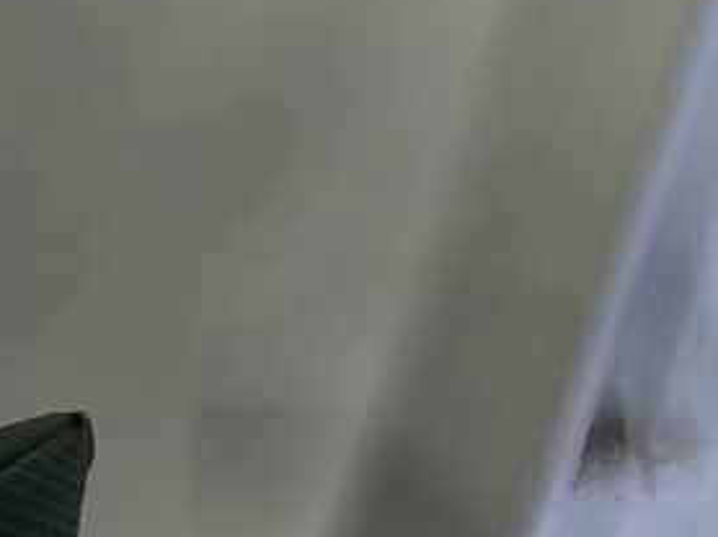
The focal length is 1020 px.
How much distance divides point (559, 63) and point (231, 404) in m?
0.06

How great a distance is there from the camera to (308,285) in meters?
0.12

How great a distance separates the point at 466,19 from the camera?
12.9 centimetres

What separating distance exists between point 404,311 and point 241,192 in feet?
0.08

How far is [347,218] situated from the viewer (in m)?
0.12

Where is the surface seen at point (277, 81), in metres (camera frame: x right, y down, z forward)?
(-0.010, -0.022, 0.127)

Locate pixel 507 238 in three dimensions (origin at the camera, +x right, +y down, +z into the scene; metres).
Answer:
(0.018, -0.003, 0.122)

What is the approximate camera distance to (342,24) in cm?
12.9

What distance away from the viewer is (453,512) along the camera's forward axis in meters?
0.12

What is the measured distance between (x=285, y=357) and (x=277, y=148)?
0.083 ft

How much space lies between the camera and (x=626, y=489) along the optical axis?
0.373 feet

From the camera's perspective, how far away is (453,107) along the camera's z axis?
0.13 m

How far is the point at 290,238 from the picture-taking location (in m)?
0.12

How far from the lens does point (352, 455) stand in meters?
0.12

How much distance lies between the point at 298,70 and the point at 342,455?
1.85 inches

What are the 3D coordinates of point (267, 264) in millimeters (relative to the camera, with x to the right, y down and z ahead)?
(-11, 0, 122)

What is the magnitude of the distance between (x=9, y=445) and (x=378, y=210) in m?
0.06
